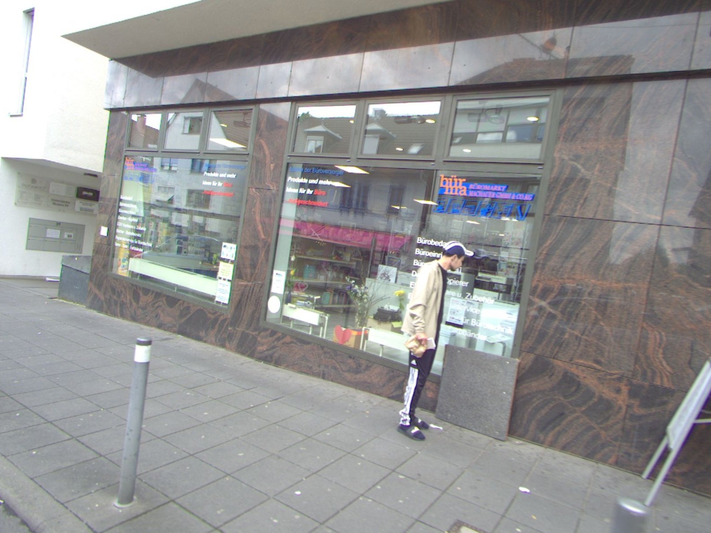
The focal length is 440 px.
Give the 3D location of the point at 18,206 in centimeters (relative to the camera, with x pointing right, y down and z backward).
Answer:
(-859, -147, -1182)

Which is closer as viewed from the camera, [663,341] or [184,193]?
[663,341]

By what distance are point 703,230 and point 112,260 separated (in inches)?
334

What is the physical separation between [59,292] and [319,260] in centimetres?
711

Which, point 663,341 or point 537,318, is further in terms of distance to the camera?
point 537,318

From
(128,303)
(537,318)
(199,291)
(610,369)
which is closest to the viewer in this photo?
(610,369)

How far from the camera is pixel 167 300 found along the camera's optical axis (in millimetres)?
7011

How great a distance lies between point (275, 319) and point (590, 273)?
3.94m

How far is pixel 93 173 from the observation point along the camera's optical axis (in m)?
11.1

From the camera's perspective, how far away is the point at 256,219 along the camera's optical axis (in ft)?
19.5

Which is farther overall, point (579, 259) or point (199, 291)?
point (199, 291)

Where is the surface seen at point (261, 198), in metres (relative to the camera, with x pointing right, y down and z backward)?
(-1.23, -0.87, -5.94)

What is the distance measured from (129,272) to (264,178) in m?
3.64

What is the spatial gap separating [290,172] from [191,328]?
2716mm

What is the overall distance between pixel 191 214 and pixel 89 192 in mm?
5903

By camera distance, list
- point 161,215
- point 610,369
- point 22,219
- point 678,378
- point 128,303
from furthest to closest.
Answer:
point 22,219
point 161,215
point 128,303
point 610,369
point 678,378

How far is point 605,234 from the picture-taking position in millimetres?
3548

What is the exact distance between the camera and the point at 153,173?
747 centimetres

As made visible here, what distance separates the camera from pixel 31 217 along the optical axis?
39.5 ft

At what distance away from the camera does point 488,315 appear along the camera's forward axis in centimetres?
477

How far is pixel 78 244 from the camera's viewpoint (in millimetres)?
13016

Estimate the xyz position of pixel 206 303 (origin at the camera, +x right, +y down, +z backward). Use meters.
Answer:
(-2.19, 0.53, -6.61)

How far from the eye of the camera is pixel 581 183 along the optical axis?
12.1 ft
